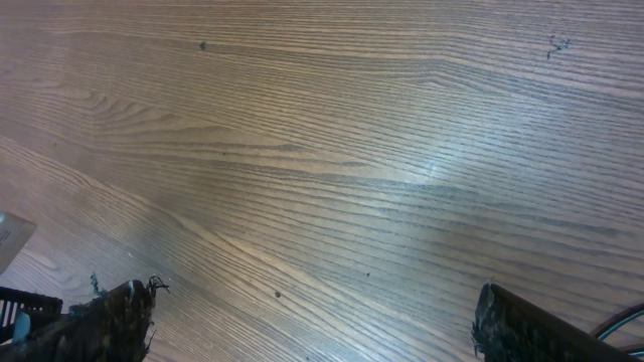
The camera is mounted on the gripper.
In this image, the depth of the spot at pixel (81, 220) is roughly 0.497 m.
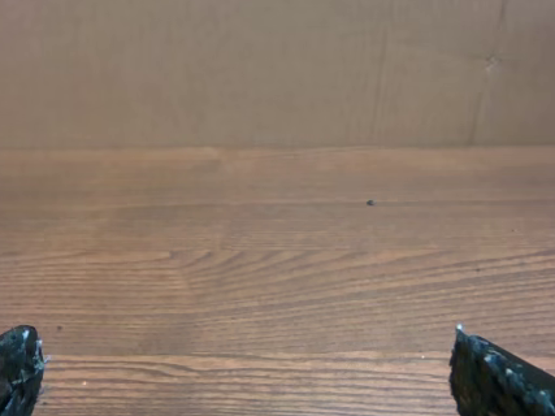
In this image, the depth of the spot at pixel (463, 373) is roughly 0.094 m.
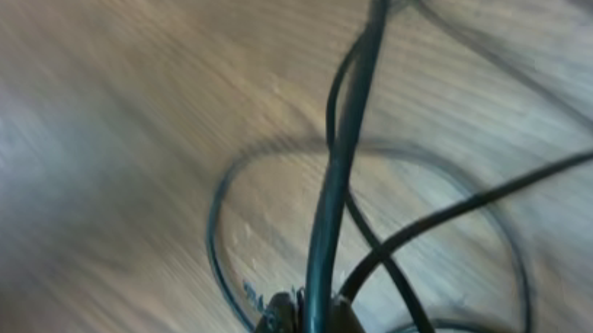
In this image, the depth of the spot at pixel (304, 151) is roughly 0.278 m.
